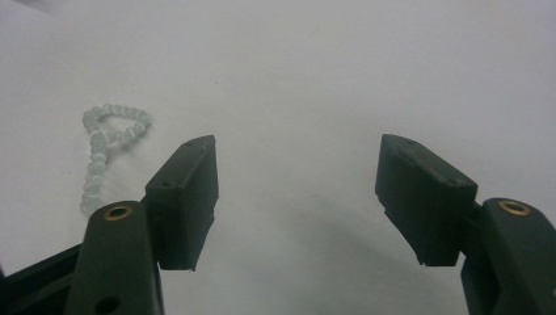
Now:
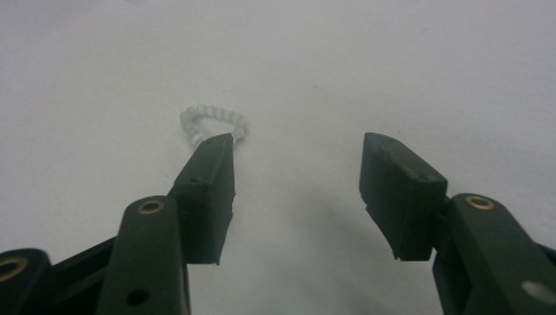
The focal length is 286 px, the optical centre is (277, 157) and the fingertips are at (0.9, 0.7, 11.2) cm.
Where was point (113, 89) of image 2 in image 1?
[20, 95]
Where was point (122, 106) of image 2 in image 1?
[28, 111]
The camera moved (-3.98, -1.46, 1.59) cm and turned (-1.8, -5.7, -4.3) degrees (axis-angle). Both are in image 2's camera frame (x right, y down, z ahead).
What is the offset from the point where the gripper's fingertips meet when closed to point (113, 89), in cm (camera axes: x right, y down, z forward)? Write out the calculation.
In image 1: (20, 95)
Lens distortion: small
With the camera's turn undone = (20, 95) rotated by (1.8, 5.7, 4.3) degrees = (71, 74)
Disparity in x = 71 - 113 = -42 px
Pixels from centre = 71 - 277 = -206 px
Depth = (focal length * move right - pixels from centre * move ahead) / disparity = (286 * (-3.98) - (-206) * 1.59) / (-42) = (-1138.28 - (-327.54)) / (-42) = -810.74 / (-42) = 19.3 cm
Right of the camera = (x - centre x) * depth / focal length = (113 - 277) * 19.3 / 286 = -11.1 cm
Down from the camera = (y - centre y) * depth / focal length = (89 - 157) * 19.3 / 286 = -4.6 cm
From the fingertips = (right, down, depth) - fingertips = (-11.1, -4.6, 19.3) - (0.9, 0.7, 11.2) = (-12.0, -5.3, 8.1) cm
Would closing now pinch that exact spot? no
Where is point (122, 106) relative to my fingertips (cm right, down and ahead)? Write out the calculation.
In image 1: (28, 111)
Lens distortion: small
With the camera's turn undone = (28, 111) rotated by (1.8, 5.7, 4.3) degrees = (77, 89)
Disparity in x = 77 - 122 = -45 px
Pixels from centre = 77 - 277 = -200 px
Depth = (focal length * move right - pixels from centre * move ahead) / disparity = (286 * (-3.98) - (-200) * 1.59) / (-45) = (-1138.28 - (-318)) / (-45) = -820.28 / (-45) = 18.2 cm
Right of the camera = (x - centre x) * depth / focal length = (122 - 277) * 18.2 / 286 = -9.9 cm
Down from the camera = (y - centre y) * depth / focal length = (106 - 157) * 18.2 / 286 = -3.2 cm
From the fingertips = (right, down, depth) - fingertips = (-9.9, -3.2, 18.2) - (0.9, 0.7, 11.2) = (-10.8, -3.9, 7.0) cm
Would closing now pinch that exact spot? no
